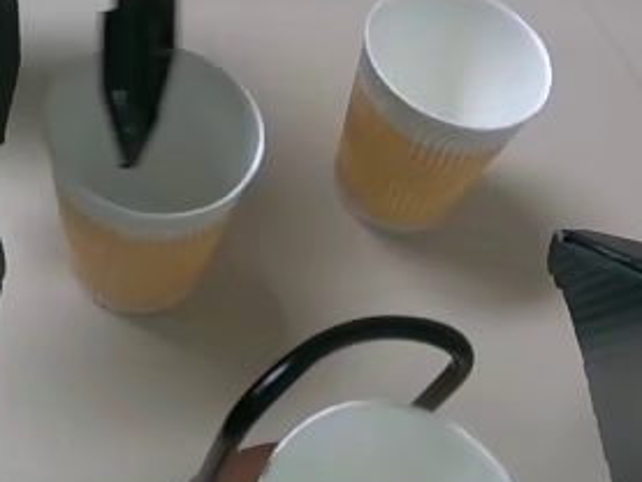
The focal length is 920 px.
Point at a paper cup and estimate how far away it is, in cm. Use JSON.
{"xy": [453, 68], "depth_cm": 37.8}
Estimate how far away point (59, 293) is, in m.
0.35
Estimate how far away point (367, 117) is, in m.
0.35
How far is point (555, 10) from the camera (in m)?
0.48
